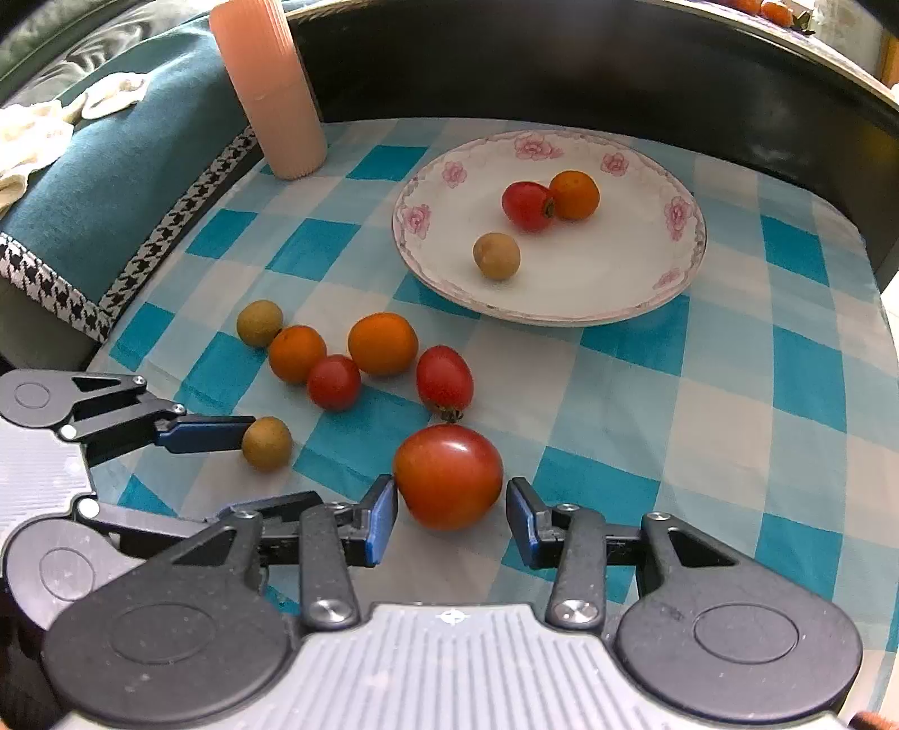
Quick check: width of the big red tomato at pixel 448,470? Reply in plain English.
0.035 meters, roughly.

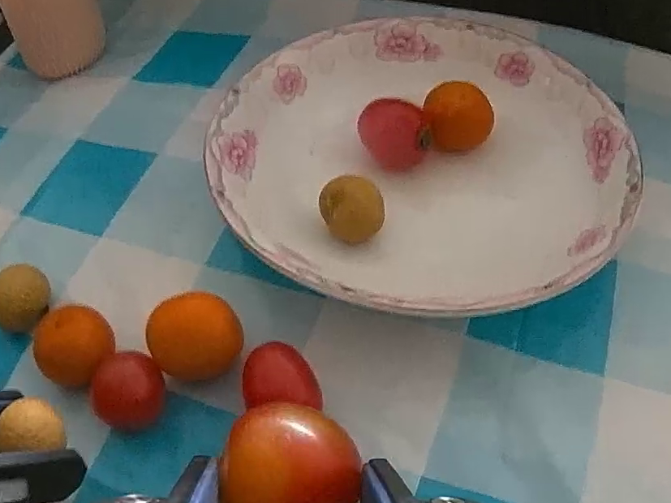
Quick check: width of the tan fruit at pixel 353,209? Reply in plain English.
0.024 meters, roughly.

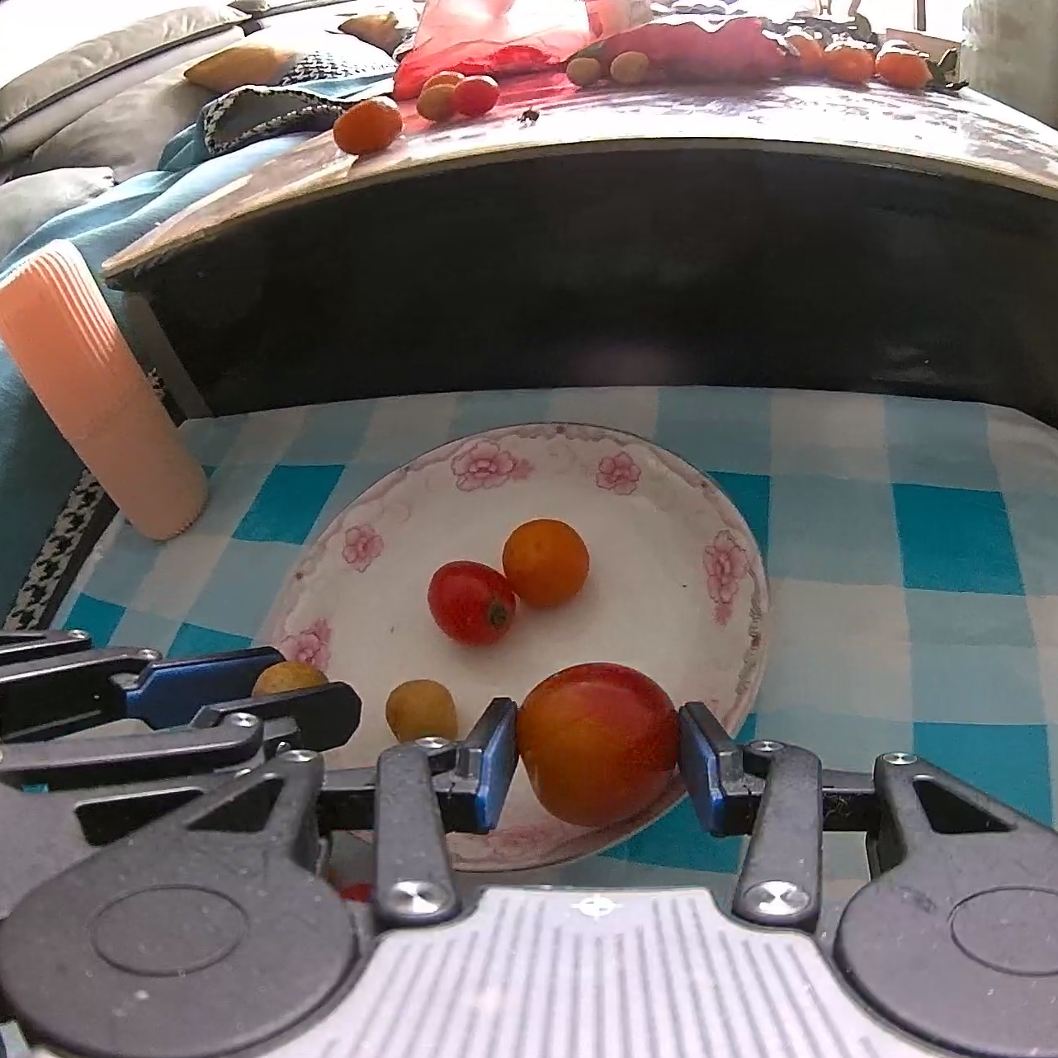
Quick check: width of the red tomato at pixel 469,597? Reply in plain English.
0.032 meters, roughly.

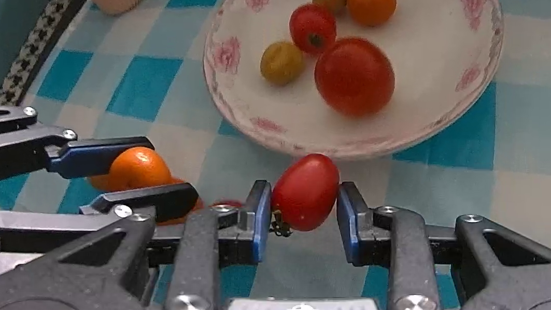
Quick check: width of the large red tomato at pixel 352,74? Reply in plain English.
0.039 meters, roughly.

